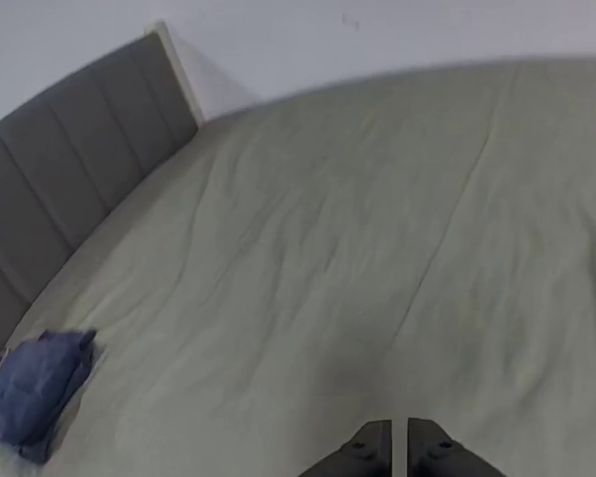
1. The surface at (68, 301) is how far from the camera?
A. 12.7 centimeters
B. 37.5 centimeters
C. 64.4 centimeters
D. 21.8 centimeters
C. 64.4 centimeters
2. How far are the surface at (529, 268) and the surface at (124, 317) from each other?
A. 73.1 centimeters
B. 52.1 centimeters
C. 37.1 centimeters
B. 52.1 centimeters
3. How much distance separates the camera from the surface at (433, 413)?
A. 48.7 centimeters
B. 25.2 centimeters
B. 25.2 centimeters
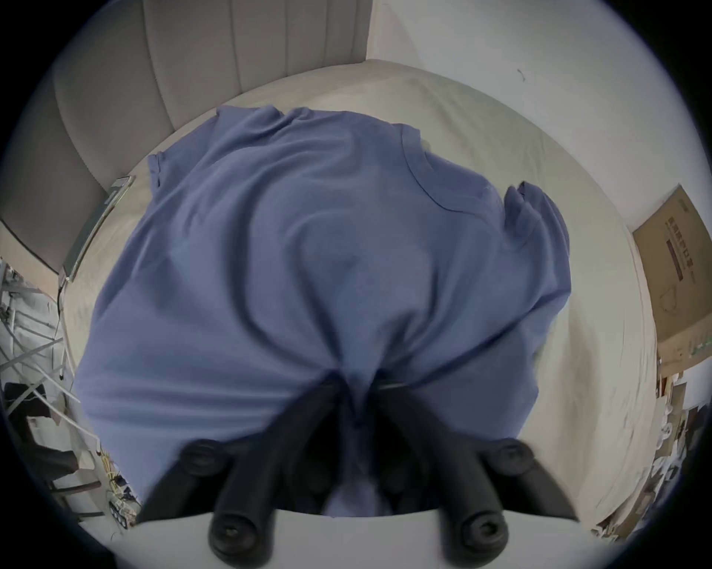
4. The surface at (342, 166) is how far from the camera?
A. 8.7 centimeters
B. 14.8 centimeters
B. 14.8 centimeters
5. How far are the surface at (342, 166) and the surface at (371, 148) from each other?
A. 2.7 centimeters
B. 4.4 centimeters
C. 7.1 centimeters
B. 4.4 centimeters
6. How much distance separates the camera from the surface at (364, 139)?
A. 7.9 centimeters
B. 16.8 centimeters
B. 16.8 centimeters
